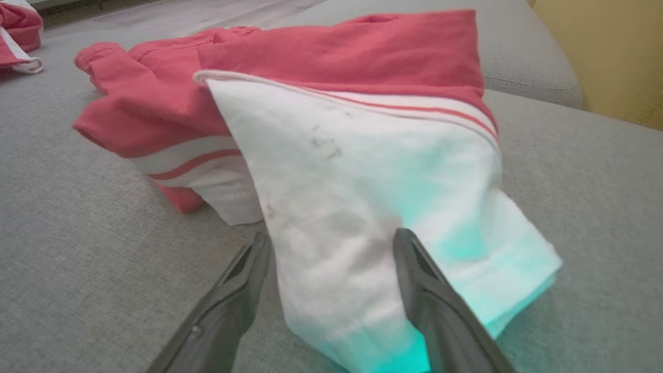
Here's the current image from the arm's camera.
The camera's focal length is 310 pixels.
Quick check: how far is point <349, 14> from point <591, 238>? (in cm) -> 58.3 cm.
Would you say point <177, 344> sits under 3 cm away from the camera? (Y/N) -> N.
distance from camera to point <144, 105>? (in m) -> 0.112 m.
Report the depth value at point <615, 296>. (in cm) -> 12.4 cm.
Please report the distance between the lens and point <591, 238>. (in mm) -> 148 mm.
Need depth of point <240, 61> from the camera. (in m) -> 0.149 m.
